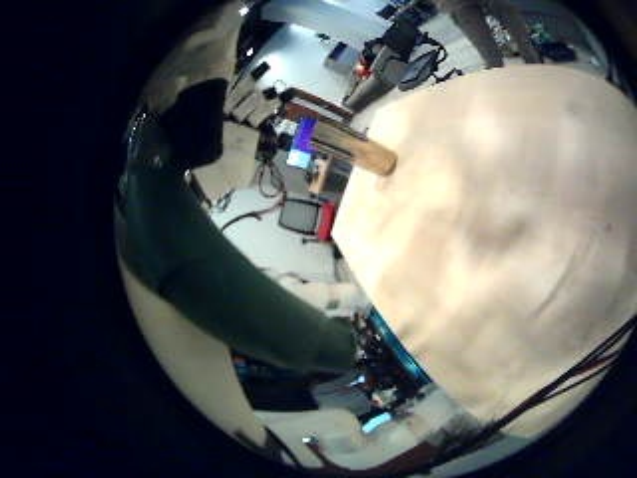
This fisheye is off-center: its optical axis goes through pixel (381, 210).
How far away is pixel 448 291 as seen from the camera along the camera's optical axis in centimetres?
20.8

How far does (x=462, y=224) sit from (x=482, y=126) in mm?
182

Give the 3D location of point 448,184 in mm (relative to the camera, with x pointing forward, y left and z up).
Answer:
(259, -121, 48)

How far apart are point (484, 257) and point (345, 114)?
13.531 feet

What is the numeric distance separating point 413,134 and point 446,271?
358 millimetres

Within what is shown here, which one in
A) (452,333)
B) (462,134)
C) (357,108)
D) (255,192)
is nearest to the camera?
(452,333)

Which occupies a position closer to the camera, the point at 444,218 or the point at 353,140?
the point at 444,218

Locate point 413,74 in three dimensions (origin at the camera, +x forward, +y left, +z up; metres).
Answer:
(1.068, -0.279, 1.264)

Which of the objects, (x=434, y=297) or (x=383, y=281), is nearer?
(x=434, y=297)

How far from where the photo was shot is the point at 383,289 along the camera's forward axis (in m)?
0.328

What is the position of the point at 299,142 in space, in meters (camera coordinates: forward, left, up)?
(1.739, 1.122, 0.915)

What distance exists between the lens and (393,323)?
27.4 cm

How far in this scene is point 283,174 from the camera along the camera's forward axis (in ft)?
6.916

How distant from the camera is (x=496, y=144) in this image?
19.1 cm

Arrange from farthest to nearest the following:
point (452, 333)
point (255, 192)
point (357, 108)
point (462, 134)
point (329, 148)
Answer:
point (357, 108), point (255, 192), point (329, 148), point (462, 134), point (452, 333)

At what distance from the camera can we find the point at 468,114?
0.246 meters

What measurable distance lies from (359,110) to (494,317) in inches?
153.37

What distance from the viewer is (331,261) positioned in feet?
7.013

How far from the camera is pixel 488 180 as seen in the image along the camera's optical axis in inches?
7.83

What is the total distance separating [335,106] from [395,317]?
412.6 centimetres

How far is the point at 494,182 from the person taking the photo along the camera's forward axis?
0.190 meters

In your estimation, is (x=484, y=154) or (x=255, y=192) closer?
(x=484, y=154)

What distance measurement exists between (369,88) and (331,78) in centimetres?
141.0
